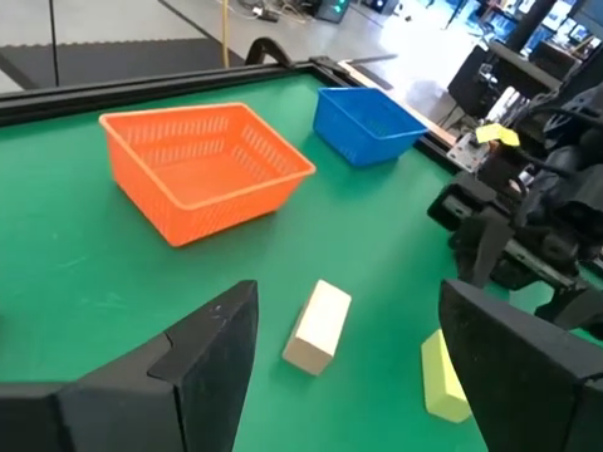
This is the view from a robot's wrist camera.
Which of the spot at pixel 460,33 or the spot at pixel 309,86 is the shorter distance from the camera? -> The spot at pixel 309,86 is closer to the camera.
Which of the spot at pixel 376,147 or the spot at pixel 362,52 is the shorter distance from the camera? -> The spot at pixel 376,147 is closer to the camera.
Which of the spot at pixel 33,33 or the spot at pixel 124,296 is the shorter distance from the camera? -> The spot at pixel 124,296 is closer to the camera.
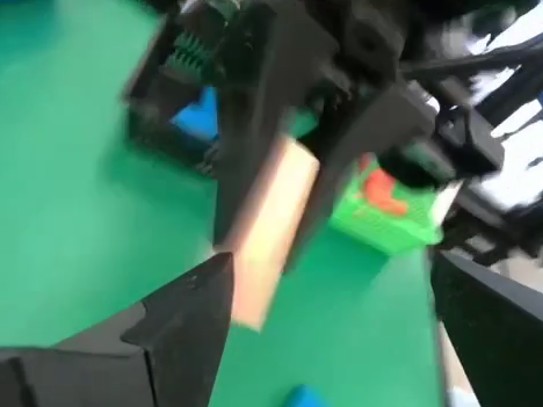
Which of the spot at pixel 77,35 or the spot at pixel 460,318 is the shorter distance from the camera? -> The spot at pixel 460,318 is closer to the camera.
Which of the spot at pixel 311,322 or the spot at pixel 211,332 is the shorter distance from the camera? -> The spot at pixel 211,332 is closer to the camera.
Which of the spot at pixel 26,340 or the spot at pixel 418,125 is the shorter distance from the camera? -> The spot at pixel 418,125 is closer to the camera.
